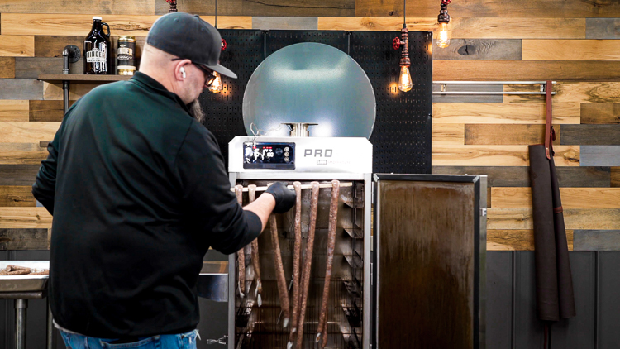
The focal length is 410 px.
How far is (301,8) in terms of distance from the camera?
289 cm

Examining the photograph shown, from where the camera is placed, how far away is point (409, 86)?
2.67 metres

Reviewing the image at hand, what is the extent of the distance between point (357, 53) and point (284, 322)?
181 centimetres

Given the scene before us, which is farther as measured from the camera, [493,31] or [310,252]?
[493,31]

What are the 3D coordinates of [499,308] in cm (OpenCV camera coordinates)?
(134, 94, 288)

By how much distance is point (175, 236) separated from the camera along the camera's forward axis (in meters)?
1.15

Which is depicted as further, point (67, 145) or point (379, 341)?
point (379, 341)

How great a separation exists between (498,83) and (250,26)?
179 cm

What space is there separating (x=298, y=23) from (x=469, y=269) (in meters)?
1.98

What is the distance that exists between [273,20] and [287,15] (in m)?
0.11

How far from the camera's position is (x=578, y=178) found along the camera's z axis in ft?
9.56

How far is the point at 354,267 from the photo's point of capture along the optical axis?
2189mm

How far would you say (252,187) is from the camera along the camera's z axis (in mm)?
1938

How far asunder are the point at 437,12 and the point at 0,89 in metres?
3.12

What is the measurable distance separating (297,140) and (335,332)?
1135 mm

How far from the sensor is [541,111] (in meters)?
2.92

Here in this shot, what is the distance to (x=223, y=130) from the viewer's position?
2789 mm

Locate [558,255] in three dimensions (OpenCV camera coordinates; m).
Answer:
(1.67, 0.54, 2.76)

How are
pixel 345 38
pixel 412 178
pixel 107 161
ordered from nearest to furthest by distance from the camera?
pixel 107 161 < pixel 412 178 < pixel 345 38

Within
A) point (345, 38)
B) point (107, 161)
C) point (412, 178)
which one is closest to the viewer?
point (107, 161)

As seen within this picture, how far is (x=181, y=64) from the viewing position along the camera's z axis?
120 cm

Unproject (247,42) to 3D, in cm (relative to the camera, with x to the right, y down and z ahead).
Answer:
(-43, -90, 280)

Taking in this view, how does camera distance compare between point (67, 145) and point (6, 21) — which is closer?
point (67, 145)
